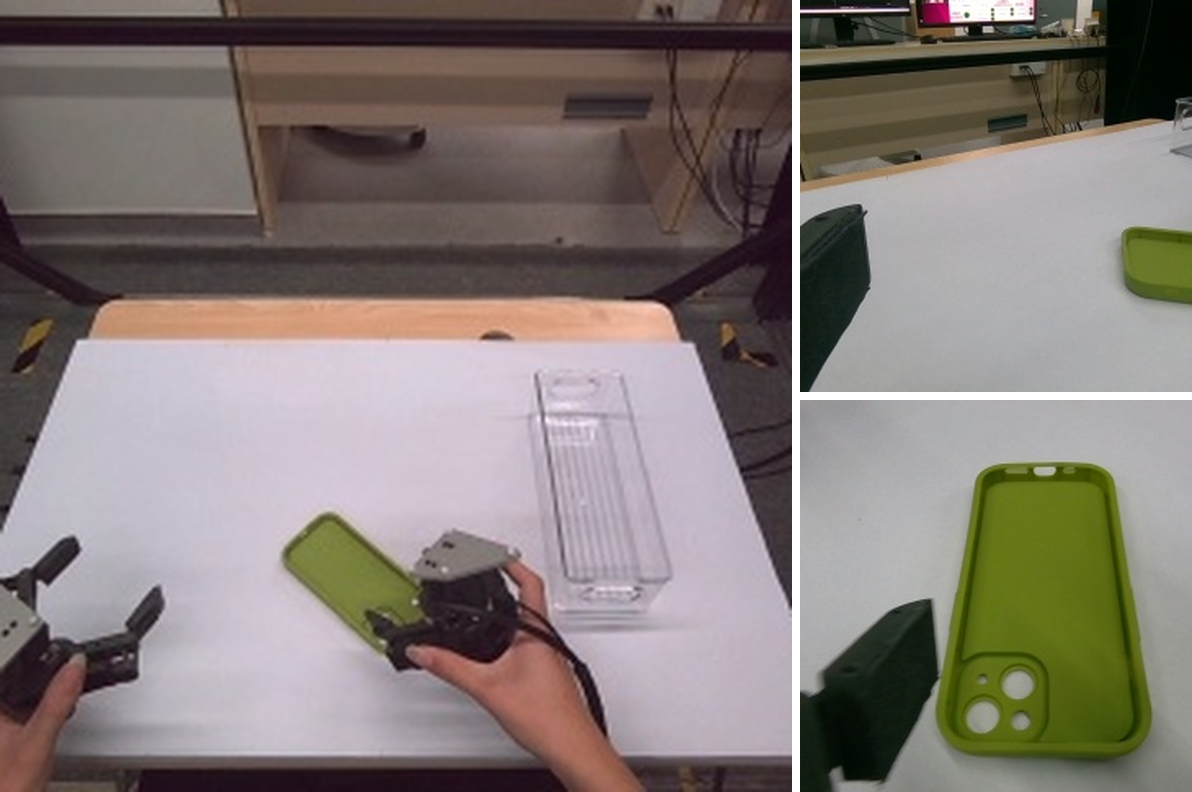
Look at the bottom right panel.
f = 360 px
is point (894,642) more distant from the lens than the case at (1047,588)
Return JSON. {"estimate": false}
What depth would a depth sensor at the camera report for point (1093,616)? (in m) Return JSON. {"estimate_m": 0.154}
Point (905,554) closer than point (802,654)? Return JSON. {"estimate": false}
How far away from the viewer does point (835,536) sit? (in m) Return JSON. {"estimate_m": 0.201}
